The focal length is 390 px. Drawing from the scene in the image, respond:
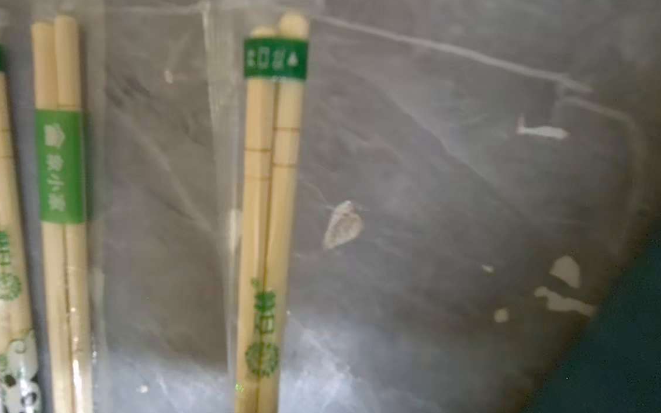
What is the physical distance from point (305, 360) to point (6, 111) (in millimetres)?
103

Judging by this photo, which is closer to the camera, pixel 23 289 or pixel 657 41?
pixel 23 289

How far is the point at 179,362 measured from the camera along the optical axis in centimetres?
10.7

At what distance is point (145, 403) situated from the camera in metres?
0.107

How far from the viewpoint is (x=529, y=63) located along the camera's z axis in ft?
0.372

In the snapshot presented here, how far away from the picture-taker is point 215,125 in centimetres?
9.9

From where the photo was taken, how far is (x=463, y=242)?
117 millimetres

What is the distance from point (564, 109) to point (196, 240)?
0.331ft

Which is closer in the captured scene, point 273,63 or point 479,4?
point 273,63

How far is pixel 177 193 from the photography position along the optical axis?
3.92 inches

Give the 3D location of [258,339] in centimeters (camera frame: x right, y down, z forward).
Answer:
(-1.6, 2.6, 8.1)

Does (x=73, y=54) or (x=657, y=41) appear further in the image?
(x=657, y=41)

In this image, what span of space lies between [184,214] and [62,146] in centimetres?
3.4

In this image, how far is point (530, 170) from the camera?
0.387ft

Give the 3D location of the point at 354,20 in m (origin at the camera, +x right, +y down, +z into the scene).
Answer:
(0.005, -0.043, 0.103)

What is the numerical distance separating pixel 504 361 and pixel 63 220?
12.9 centimetres

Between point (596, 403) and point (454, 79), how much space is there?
81mm

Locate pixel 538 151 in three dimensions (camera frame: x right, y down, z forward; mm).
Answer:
(52, -13, 118)

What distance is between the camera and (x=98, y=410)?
10.4 cm

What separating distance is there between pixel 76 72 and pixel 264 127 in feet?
0.172

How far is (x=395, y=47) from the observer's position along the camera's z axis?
106mm
